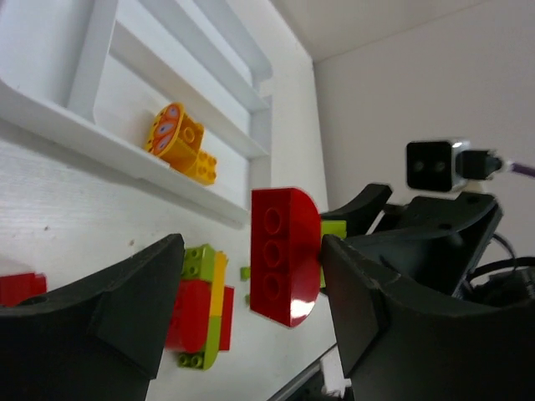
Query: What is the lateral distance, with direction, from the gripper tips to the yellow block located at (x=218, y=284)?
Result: Left by 4.5 centimeters
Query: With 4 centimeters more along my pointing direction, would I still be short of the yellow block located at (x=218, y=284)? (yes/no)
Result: Yes
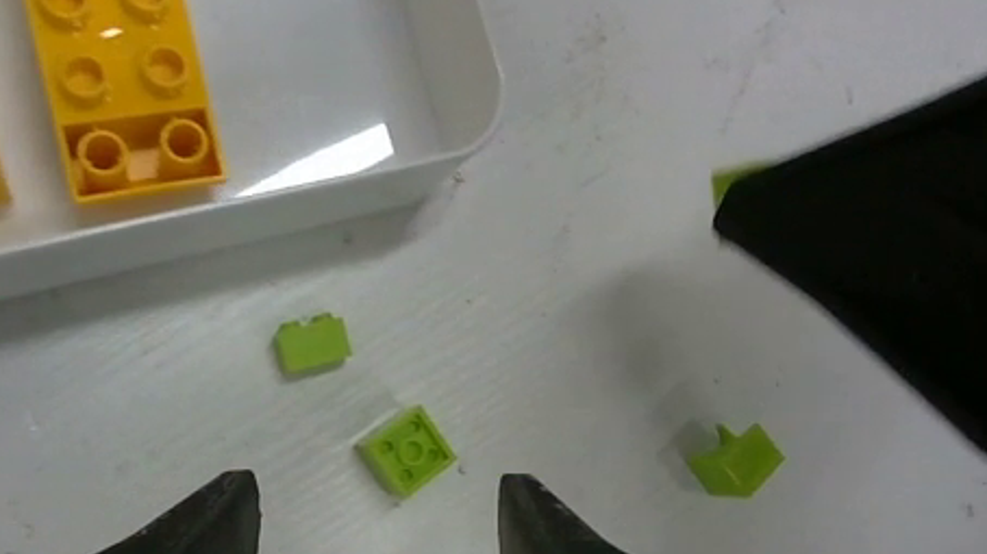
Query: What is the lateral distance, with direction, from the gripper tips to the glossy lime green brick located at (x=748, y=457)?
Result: Right by 9.1 centimeters
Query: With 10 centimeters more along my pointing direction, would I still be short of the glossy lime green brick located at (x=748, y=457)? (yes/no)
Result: No
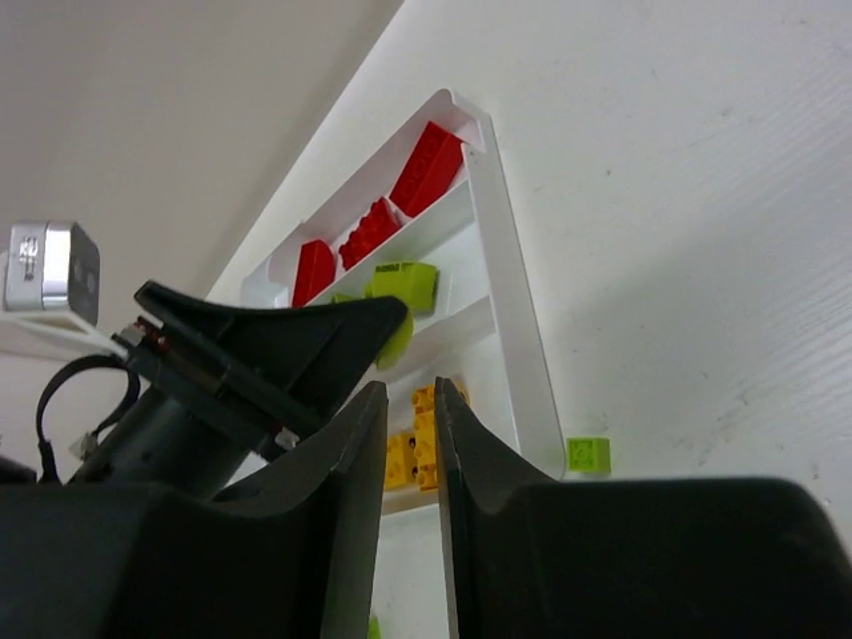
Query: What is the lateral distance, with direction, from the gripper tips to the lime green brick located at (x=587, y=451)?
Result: Right by 8.0 centimeters
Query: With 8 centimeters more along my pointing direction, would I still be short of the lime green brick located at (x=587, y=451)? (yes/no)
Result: No
